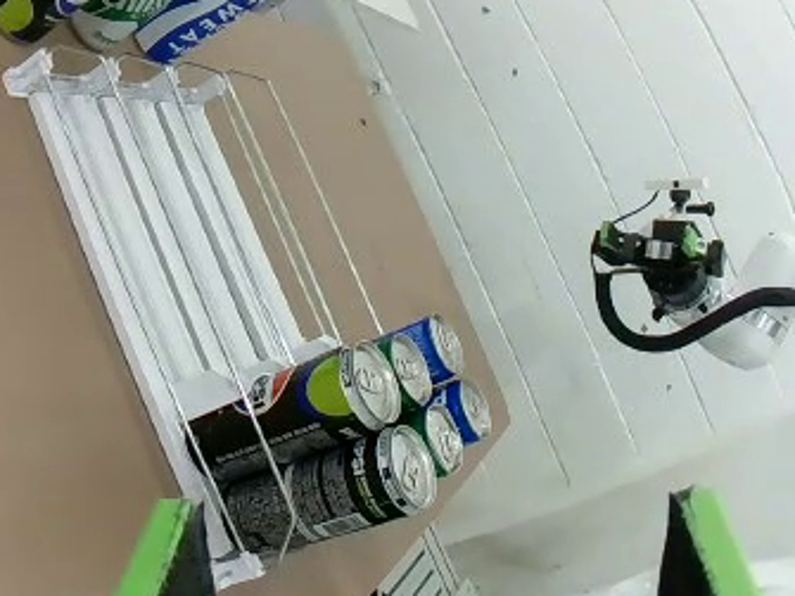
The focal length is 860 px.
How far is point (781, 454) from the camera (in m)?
1.713
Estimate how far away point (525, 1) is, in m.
1.929
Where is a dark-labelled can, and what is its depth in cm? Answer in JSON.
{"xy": [376, 480], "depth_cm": 48.7}
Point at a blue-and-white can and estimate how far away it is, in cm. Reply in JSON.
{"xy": [466, 404], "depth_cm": 64.1}
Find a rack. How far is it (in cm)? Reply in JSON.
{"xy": [138, 131], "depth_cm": 67.2}
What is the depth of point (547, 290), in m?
1.955
